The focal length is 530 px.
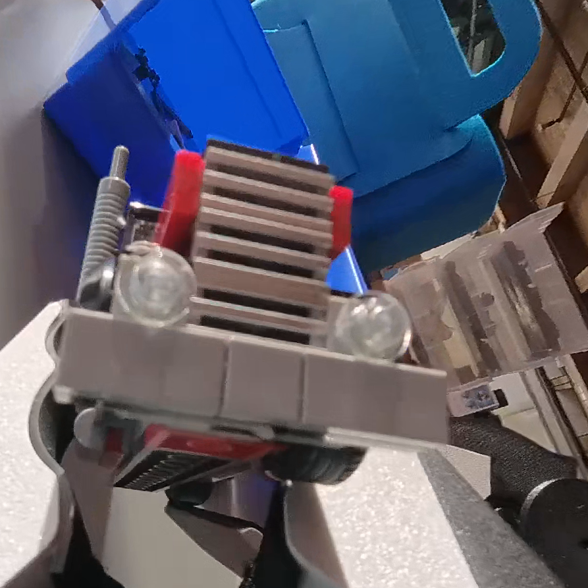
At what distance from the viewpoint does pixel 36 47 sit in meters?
0.290

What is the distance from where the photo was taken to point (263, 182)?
8.0cm

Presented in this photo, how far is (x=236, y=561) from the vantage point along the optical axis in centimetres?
15.2

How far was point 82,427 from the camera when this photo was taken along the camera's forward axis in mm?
88

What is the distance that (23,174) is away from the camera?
0.719 feet

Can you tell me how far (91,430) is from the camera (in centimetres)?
8.9

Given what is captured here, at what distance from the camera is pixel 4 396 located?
89 mm

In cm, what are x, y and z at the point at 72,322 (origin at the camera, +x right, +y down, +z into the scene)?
(-2.5, 0.3, 5.6)

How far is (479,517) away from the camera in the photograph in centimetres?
8.1

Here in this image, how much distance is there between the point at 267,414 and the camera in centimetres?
6.1
